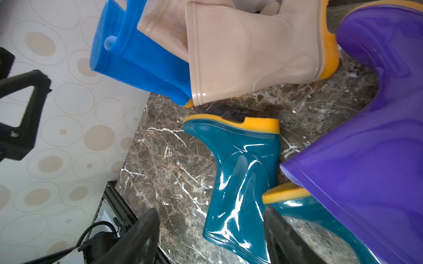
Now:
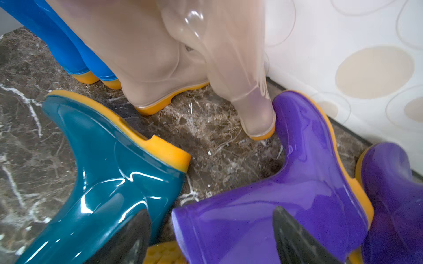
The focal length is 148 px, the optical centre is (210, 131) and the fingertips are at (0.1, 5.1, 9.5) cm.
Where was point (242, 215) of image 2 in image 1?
[345, 149]
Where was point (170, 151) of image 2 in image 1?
[261, 123]
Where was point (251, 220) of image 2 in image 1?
[356, 150]
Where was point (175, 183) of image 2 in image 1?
[274, 143]
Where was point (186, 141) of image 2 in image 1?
[269, 111]
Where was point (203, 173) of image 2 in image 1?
[294, 129]
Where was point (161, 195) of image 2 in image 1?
[267, 153]
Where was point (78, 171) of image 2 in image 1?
[214, 155]
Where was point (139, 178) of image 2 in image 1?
[250, 148]
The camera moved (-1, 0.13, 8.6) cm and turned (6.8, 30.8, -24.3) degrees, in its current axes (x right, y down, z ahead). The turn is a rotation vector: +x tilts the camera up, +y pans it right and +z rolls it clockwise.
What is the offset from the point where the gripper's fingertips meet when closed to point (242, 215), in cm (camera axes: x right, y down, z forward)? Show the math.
Match in image 1: (345, 149)
Lens distortion: small, but non-square pixels can throw off triangulation
Depth ~ 16.3 cm
Right of the camera ~ 3.5 cm
Down from the camera ~ 8.6 cm
From the fingertips = (right, down, depth) - fingertips = (3.5, 8.6, 16.3) - (0.1, 5.1, 9.5) = (3.4, 3.5, 6.8) cm
If I closed now, would that point be between the fingertips? no
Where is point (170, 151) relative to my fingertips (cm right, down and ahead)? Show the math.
Match in image 1: (261, 123)
Lens distortion: small
Corrected for the turn = (261, 123) rotated by (-6.8, -30.8, 24.3) degrees = (176, 145)
Shift in x = 176 - 170 = 6 px, too small to triangulate
Depth ~ 22.5 cm
Right of the camera = (x - centre x) * depth / focal length = (170 - 210) * 22.5 / 148 = -6.1 cm
Down from the camera = (y - centre y) * depth / focal length = (151 - 131) * 22.5 / 148 = 3.0 cm
From the fingertips = (right, down, depth) - fingertips = (-6.1, 3.0, 22.5) - (0.1, 5.1, 9.5) = (-6.2, -2.1, 13.0) cm
If I closed now, would that point be between the fingertips? no
